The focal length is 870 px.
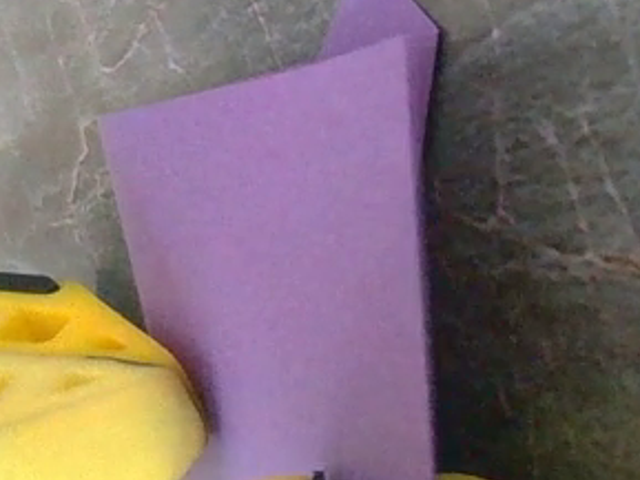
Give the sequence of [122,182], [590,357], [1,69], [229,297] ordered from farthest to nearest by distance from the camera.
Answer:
1. [1,69]
2. [122,182]
3. [229,297]
4. [590,357]

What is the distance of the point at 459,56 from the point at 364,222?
0.062ft

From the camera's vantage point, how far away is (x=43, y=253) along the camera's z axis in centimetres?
18.7

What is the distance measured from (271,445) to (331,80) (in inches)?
1.97

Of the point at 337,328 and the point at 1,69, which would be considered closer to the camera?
the point at 337,328

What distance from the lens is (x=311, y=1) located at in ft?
0.313

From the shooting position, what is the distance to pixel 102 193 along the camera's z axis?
154 mm

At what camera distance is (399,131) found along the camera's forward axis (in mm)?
68

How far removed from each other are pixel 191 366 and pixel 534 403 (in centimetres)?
6.1

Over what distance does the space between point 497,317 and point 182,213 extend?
0.049 metres

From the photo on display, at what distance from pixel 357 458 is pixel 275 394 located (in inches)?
0.78

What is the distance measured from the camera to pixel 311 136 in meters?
0.082

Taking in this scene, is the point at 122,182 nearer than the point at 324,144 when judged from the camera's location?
No

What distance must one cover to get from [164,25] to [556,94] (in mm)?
68

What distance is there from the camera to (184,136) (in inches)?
4.39

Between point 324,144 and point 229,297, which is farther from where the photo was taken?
point 229,297

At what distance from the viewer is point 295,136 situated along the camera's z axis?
8.5cm

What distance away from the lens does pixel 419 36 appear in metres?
0.083

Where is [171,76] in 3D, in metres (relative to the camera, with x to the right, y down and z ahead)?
(-0.021, -0.024, 0.125)

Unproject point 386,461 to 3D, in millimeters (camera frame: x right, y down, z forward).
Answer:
(6, 20, 79)

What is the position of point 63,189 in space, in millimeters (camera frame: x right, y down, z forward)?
(-49, -10, 168)

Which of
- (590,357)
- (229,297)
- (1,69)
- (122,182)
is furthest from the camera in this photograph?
(1,69)

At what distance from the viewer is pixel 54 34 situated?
0.154 m
